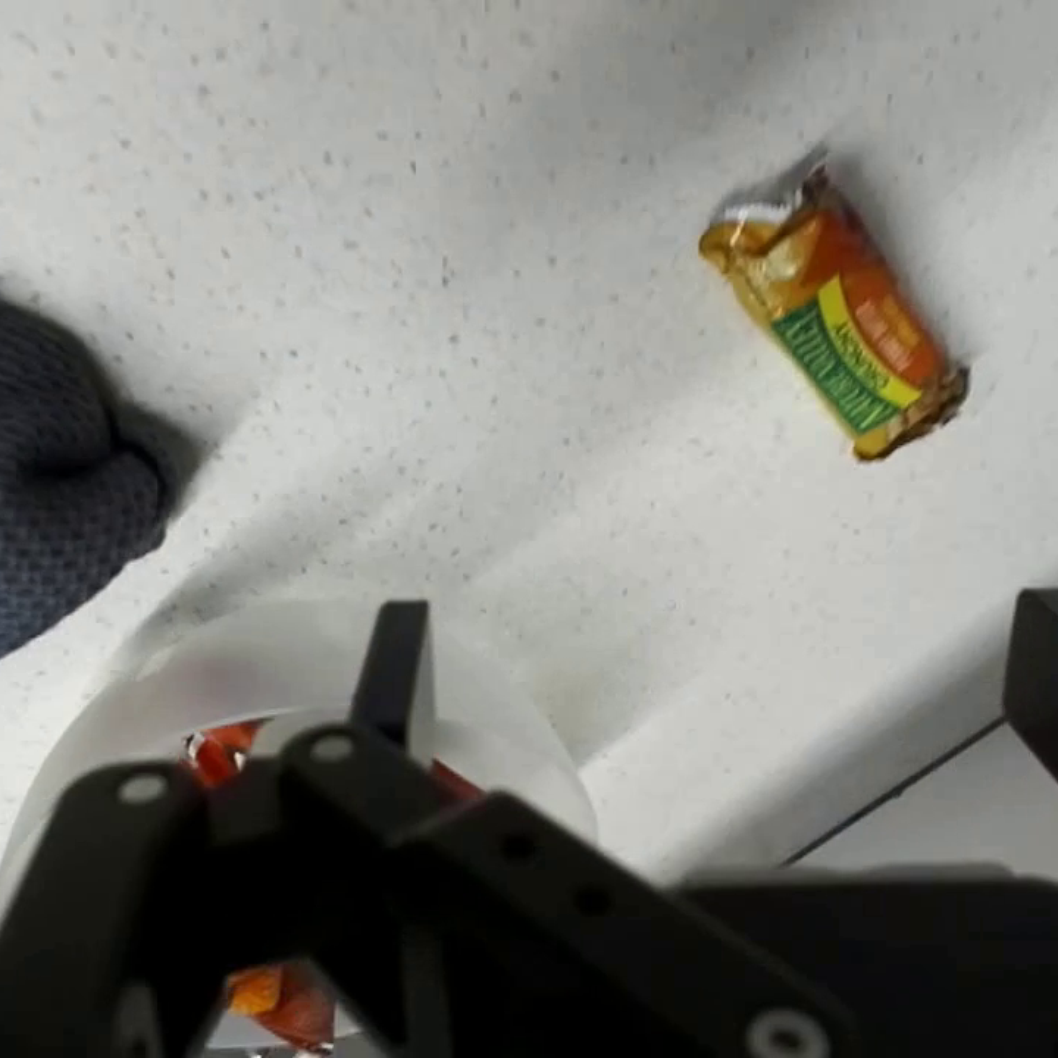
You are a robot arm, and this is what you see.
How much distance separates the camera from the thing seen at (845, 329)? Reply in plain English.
Approximately 321 millimeters.

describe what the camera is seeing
A black gripper is over a whitish translucent bowl holding some wrapped items, with a Nature Valley bar and a dark fabric item on a speckled white counter.

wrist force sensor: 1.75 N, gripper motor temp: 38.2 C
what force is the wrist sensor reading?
1.75 N

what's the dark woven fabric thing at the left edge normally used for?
It looks like a cloth or towel, normally used for wiping or drying things.

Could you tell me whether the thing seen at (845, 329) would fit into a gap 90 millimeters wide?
Yes.

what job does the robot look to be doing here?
putting snacks into a container

